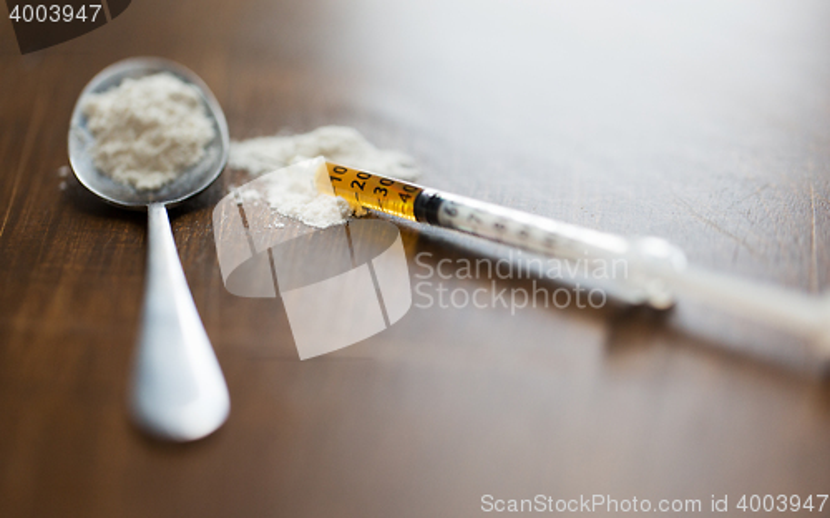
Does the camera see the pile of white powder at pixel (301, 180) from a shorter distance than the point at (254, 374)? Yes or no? no
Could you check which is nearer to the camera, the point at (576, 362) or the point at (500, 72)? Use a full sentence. Of the point at (500, 72) and the point at (576, 362), the one nearer the lens is the point at (576, 362).
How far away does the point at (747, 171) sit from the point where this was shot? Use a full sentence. Seen from the camera, the point at (747, 171) lies at a depth of 17.2 cm.
